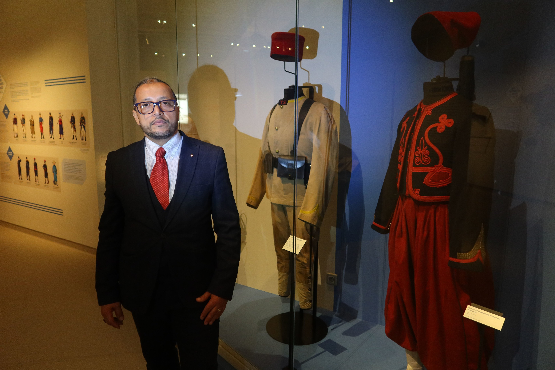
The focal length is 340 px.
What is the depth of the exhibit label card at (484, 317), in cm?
130.1
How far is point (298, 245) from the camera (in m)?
1.86
